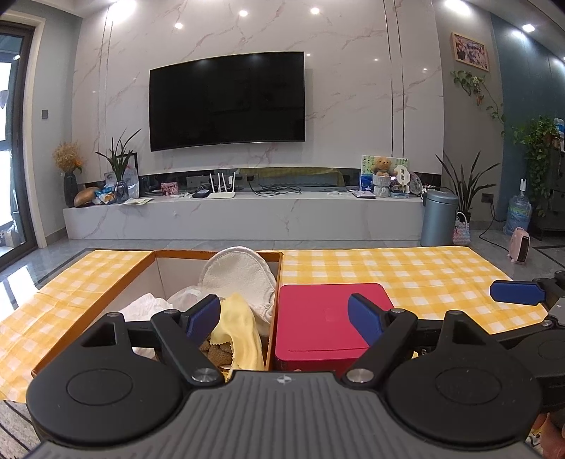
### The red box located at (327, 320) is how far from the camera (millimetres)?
237 millimetres.

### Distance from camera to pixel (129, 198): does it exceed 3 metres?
Nope.

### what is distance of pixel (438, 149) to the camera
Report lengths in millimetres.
1823 millimetres.

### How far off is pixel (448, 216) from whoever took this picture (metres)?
1.529 metres.

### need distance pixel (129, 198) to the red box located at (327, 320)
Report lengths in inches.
89.0 inches.

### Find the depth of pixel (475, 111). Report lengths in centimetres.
167.8 centimetres.

